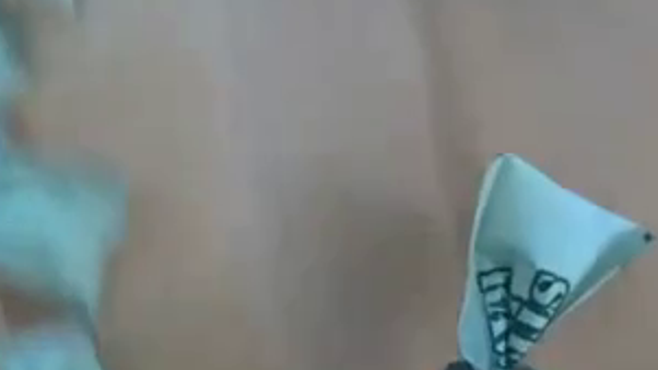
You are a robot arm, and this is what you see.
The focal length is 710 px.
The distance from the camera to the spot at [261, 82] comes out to 0.127 metres.
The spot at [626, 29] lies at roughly 0.115 metres from the camera.
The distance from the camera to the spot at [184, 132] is 0.129 metres.
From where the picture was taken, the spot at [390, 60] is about 0.123 metres away.
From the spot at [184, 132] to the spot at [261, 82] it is 0.016 metres.
